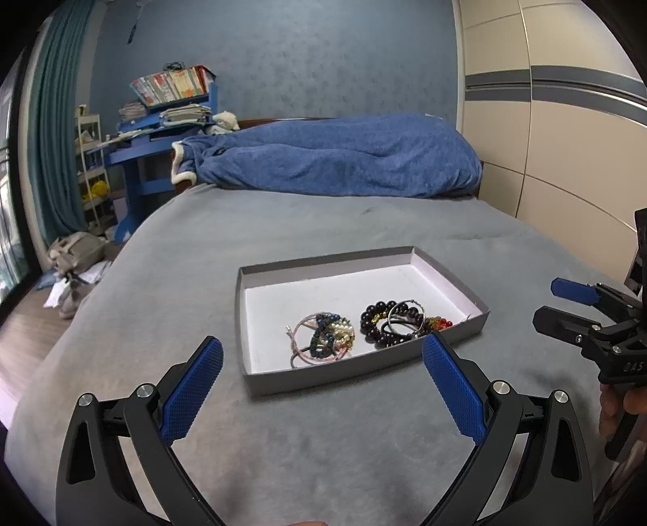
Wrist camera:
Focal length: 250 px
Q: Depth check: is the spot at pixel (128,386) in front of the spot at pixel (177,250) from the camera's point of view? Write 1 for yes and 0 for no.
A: 1
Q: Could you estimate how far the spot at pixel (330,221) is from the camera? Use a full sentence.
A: Relative to the camera, the spot at pixel (330,221) sits at a depth of 62.6 centimeters.
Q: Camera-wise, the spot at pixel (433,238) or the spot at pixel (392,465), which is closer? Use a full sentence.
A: Comparing the spot at pixel (433,238) with the spot at pixel (392,465), the nearer to the camera is the spot at pixel (392,465).
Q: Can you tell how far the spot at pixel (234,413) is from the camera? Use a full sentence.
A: The z-distance from the camera to the spot at pixel (234,413) is 18.4 centimeters.
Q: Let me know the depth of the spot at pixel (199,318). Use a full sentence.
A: The distance from the camera to the spot at pixel (199,318) is 29.3 centimeters.
